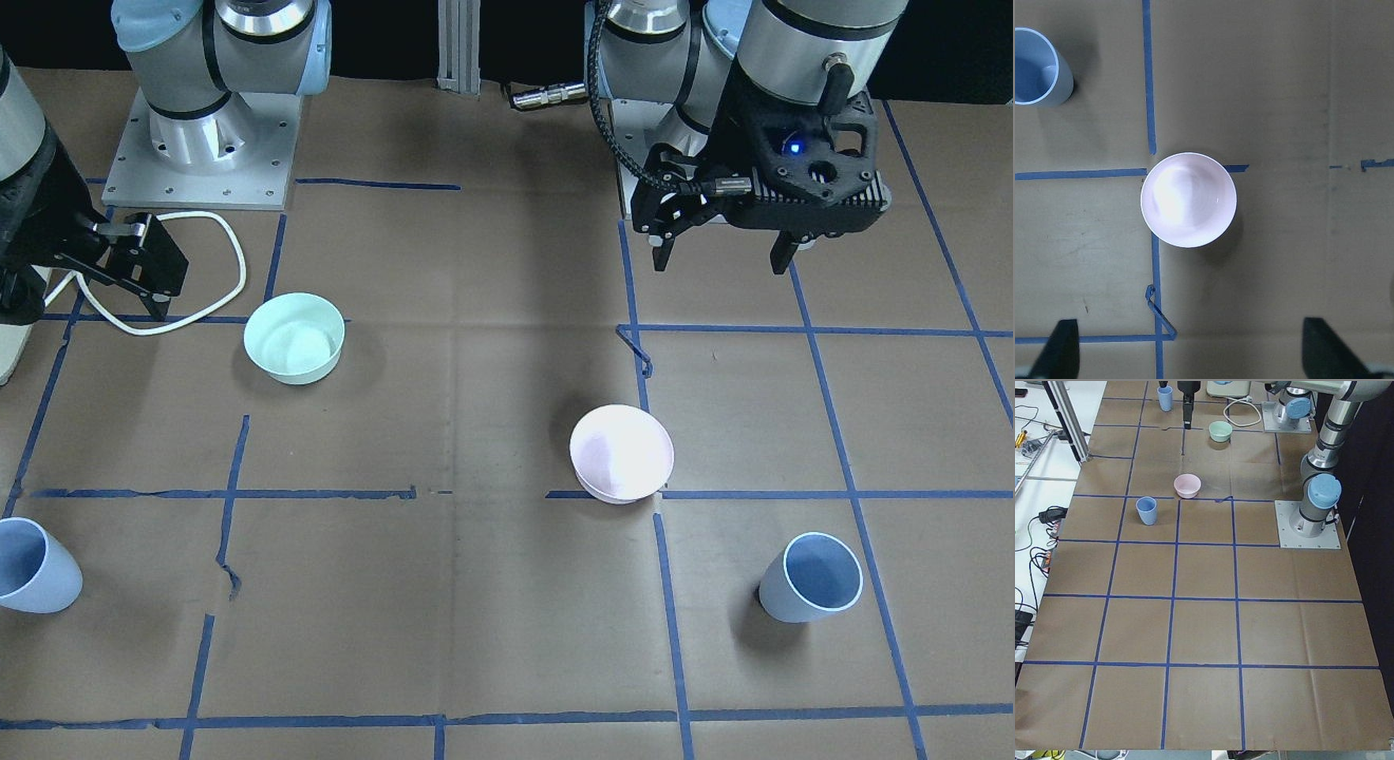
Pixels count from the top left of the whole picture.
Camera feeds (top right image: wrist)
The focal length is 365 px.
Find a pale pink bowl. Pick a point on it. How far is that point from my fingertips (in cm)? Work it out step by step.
Where the fingertips would meet: pixel (1192, 321), depth ~ 16.0 cm
Pale pink bowl: pixel (1188, 201), depth ~ 49.6 cm
Ahead = object depth - fingertip depth = 49.6 - 16.0 = 33.6 cm
Right of the fingertips ~ 1.9 cm
Down from the fingertips ~ -4.2 cm
Total distance = sqrt(ahead**2 + right**2 + down**2) = sqrt(33.6**2 + 1.9**2 + (-4.2)**2) = 33.9 cm
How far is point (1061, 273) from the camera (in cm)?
51.6
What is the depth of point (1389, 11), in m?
0.462
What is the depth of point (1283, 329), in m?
0.517
